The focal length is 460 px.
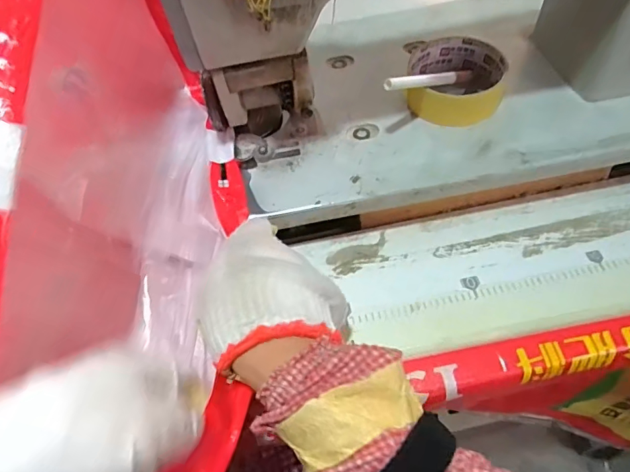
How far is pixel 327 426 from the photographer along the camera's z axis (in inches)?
8.15

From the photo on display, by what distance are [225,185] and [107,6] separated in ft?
0.531

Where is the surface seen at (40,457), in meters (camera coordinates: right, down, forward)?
(-0.090, 0.072, 0.150)

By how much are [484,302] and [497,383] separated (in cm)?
5.9

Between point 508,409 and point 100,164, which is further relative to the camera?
point 508,409

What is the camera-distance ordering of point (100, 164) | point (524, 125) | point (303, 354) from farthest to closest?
1. point (524, 125)
2. point (100, 164)
3. point (303, 354)

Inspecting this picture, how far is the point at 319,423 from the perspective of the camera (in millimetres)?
208

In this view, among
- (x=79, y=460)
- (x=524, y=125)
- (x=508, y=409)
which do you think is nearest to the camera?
(x=79, y=460)

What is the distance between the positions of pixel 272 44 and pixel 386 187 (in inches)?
5.13

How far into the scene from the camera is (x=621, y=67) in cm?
35.7

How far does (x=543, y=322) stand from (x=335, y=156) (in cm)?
19.8

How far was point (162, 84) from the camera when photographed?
16.08 inches

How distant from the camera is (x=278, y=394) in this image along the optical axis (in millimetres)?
221

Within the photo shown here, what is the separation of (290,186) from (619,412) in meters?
0.627

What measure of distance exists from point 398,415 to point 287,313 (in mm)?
78

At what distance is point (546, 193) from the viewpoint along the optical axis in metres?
0.399

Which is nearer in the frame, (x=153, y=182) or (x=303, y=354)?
(x=303, y=354)

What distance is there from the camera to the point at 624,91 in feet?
1.230

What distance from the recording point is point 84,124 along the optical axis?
374 millimetres

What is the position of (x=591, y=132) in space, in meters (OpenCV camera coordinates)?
(0.217, -0.081, 0.360)

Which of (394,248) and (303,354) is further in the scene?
(394,248)

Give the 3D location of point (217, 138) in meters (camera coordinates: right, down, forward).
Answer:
(-0.082, -0.083, 0.389)

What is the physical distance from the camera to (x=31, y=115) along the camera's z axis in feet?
1.113
